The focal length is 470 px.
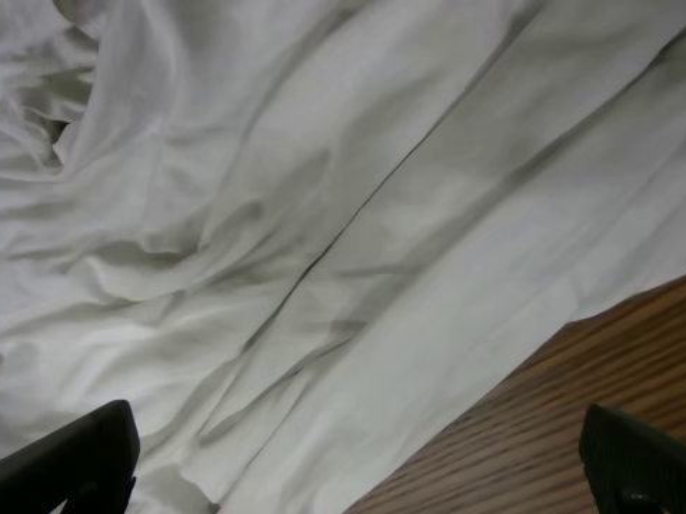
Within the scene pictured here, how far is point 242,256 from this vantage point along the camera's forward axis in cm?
21.8

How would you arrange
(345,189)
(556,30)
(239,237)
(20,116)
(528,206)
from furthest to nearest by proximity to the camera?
(20,116)
(239,237)
(345,189)
(528,206)
(556,30)

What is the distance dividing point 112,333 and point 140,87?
137 mm

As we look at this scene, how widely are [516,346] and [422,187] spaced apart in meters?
0.076

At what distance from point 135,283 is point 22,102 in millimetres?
102

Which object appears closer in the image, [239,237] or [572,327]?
[572,327]

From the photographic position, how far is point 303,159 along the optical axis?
0.620 ft

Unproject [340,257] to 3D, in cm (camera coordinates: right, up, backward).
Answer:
(-0.1, 0.0, -20.0)

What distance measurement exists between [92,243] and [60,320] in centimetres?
6.2

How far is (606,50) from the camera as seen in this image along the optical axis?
14.1 cm

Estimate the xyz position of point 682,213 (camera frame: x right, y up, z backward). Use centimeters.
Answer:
(11.4, 1.5, -14.8)

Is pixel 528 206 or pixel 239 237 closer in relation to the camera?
pixel 528 206

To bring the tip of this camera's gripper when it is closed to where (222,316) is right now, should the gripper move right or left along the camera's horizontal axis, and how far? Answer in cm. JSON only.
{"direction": "left", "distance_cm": 6.5}

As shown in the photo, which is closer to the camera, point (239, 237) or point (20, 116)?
point (239, 237)

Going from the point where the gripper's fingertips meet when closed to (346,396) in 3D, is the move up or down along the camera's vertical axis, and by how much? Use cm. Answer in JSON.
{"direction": "down", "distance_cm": 3.2}

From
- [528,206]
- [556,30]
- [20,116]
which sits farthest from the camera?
[20,116]

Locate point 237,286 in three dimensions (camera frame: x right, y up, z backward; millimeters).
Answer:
(-50, -14, -226)

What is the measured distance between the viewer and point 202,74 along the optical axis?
0.194 m

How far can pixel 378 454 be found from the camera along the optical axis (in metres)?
0.232

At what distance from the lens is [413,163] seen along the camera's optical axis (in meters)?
0.176

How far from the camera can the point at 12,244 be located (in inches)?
10.60

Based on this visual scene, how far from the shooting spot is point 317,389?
0.226 m

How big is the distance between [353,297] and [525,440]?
0.328 feet

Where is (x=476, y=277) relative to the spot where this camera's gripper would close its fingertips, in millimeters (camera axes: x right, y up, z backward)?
(48, 26, -86)

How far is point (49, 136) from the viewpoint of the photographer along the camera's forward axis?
0.232m

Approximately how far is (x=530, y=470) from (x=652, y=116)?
0.517 ft

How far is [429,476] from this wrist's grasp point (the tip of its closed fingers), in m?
0.158
